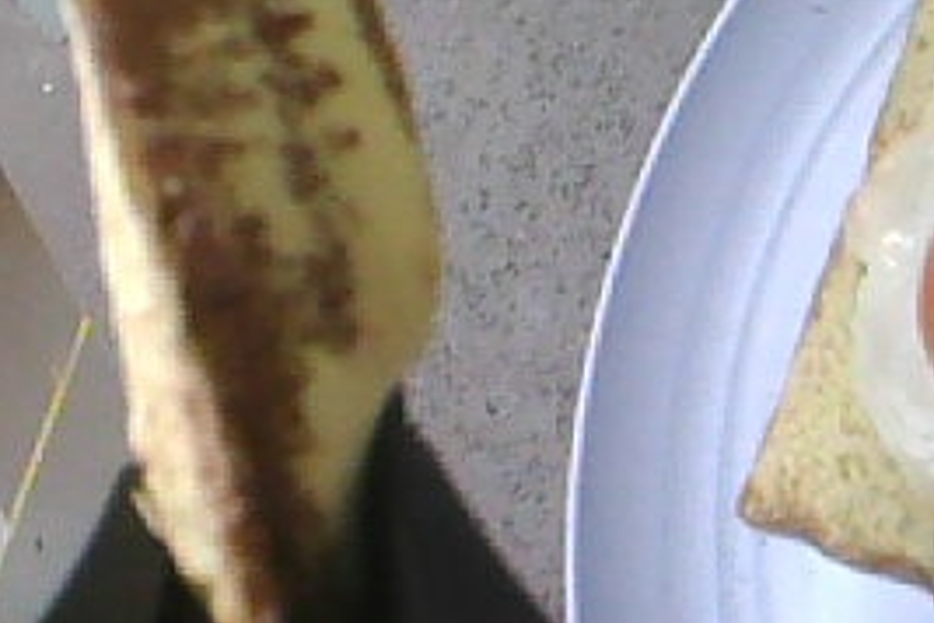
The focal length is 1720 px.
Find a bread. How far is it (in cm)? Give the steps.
Location: (250, 127)
Edges: (107, 280), (434, 224)
Size in pixels = sqrt((434 - 107)^2 + (280 - 224)^2) = 332 px
Real size ≈ 2.0 cm
Distance from the camera = focal length * real size / size in pixels = 1720 * 2.0 / 332 = 10.4 cm
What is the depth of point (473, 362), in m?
0.418
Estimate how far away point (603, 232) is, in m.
0.384
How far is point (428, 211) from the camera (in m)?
0.104
